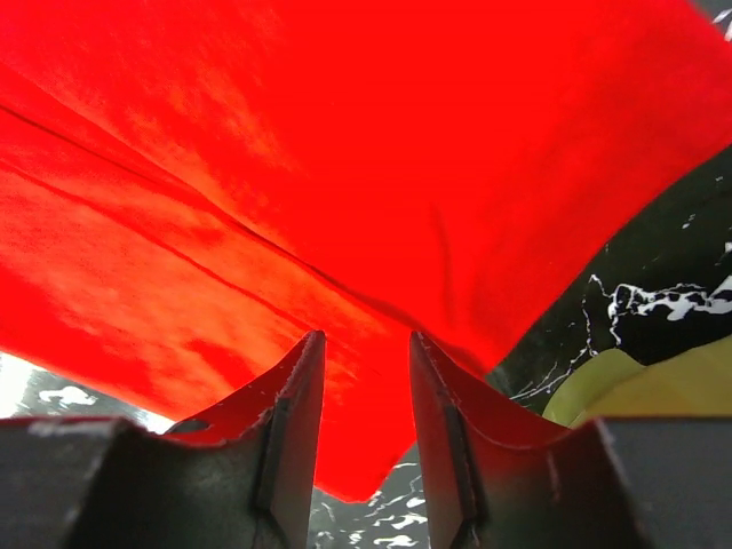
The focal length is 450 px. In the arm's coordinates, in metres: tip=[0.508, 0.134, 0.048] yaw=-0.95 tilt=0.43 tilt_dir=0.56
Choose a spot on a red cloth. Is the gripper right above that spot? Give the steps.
Red cloth: at (235, 177)
Going straight down, the gripper lands at: (363, 291)
Offset right in the picture ≈ -0.045 m
Offset up in the picture ≈ 0.047 m
Picture right, in the arm's axes = (cos(yaw), sin(yaw)) = (cos(-0.95), sin(-0.95)) = (0.582, -0.813)
Picture up, in the arm's axes = (-sin(yaw), cos(yaw)) = (0.813, 0.582)
Move = offset right × picture right + offset up × picture up = -0.045 × (0.582, -0.813) + 0.047 × (0.813, 0.582) = (0.012, 0.064) m
New position = tip + move = (0.508, 0.134) + (0.012, 0.064) = (0.520, 0.198) m
Length of the move = √(0.012² + 0.064²) = 0.065 m
Lined up (within 0.02 m)? 0.065 ≥ 0.02, so no
